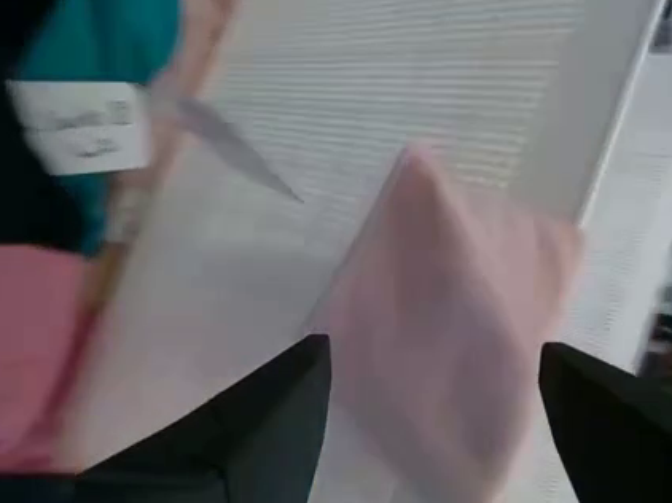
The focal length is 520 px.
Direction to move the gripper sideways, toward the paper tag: left.
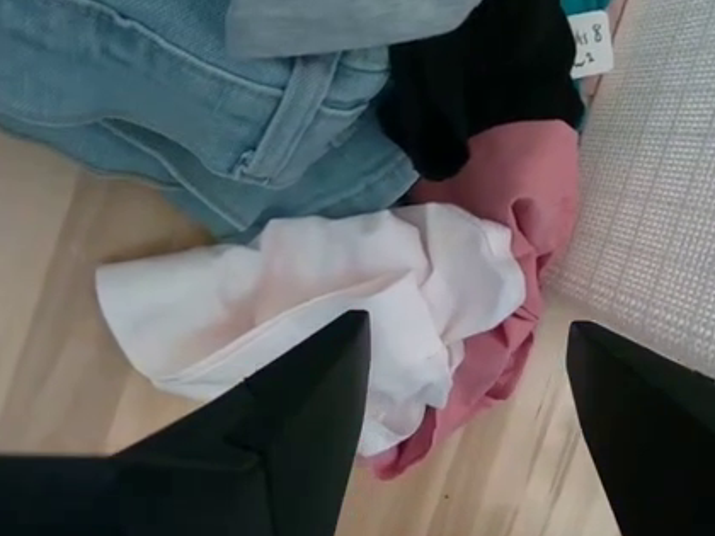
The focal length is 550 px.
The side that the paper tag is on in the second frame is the right.
